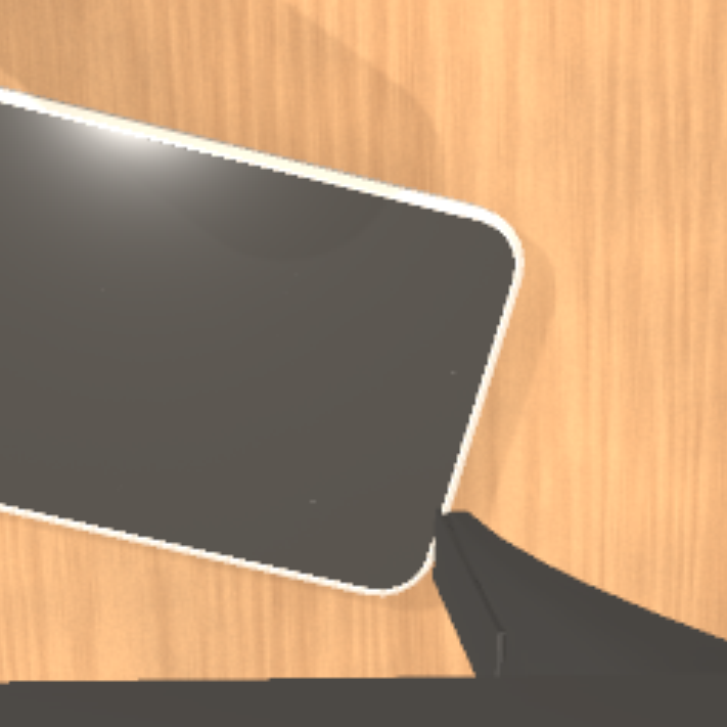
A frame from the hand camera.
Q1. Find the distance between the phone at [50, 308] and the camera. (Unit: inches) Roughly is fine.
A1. Close to 9 in.

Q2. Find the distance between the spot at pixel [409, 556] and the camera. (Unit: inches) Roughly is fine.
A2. Close to 10 in.

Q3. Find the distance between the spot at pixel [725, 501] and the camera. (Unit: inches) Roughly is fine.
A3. Close to 11 in.

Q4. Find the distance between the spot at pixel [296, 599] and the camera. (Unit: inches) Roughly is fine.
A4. Close to 11 in.

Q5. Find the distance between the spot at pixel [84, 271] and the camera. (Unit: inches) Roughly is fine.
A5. Close to 9 in.

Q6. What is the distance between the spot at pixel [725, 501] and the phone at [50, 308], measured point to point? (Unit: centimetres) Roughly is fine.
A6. It comes to 13 cm.

